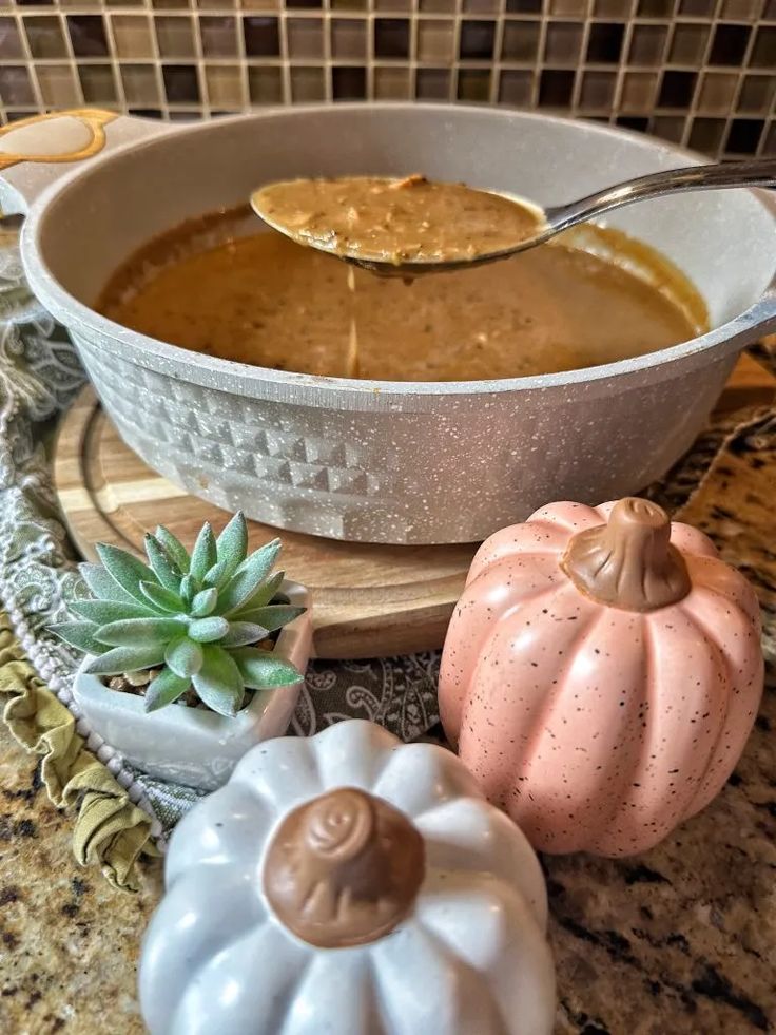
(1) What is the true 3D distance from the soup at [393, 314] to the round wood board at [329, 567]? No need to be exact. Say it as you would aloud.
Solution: fourteen centimetres
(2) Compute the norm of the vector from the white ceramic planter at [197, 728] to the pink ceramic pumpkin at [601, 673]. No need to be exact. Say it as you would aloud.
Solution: eleven centimetres
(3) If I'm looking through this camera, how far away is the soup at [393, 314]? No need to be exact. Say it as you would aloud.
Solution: fifty-four centimetres
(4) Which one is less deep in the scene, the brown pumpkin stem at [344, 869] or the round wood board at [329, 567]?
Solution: the brown pumpkin stem
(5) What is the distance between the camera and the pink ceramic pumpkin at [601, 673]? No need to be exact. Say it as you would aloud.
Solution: thirty-four centimetres
